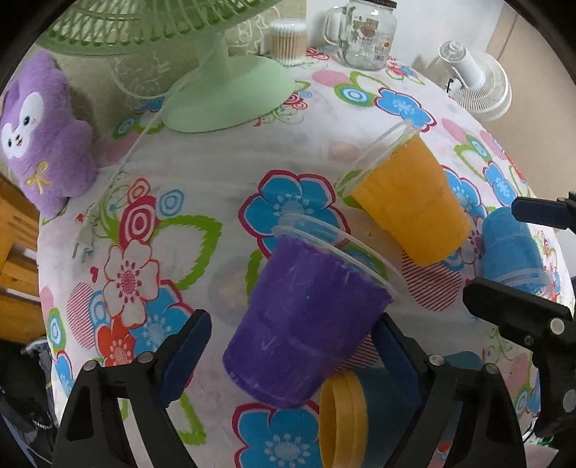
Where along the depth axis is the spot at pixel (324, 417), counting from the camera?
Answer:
0.113 m
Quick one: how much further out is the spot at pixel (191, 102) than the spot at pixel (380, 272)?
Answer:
0.038 m
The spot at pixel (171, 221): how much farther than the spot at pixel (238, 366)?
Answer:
0.074 m
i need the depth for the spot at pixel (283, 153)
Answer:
0.185 m
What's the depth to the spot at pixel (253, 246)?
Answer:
0.157 m
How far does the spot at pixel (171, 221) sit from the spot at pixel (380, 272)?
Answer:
0.170 m
